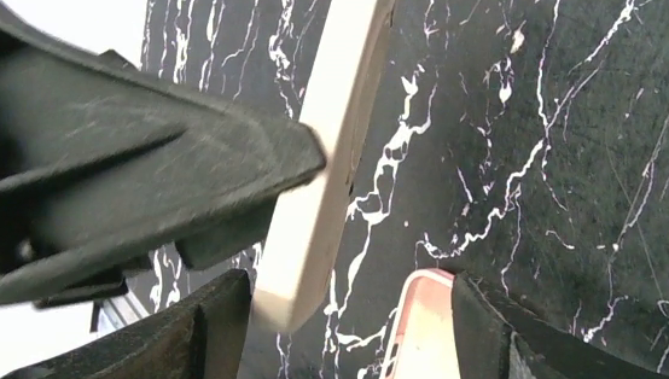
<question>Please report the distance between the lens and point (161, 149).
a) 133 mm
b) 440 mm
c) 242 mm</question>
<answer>a)</answer>
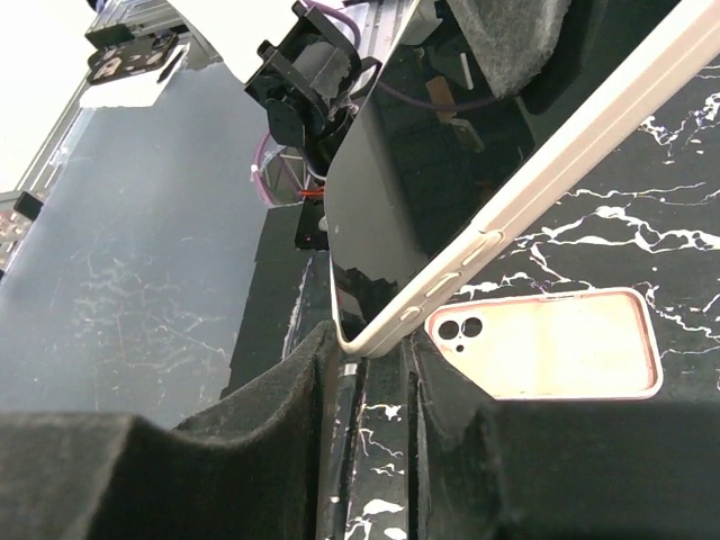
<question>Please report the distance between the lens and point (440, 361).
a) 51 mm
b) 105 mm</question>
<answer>b)</answer>
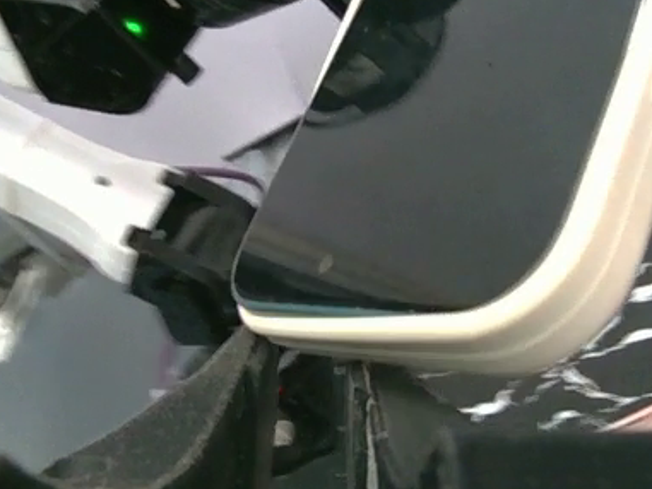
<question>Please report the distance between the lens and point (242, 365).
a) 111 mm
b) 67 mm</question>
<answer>a)</answer>
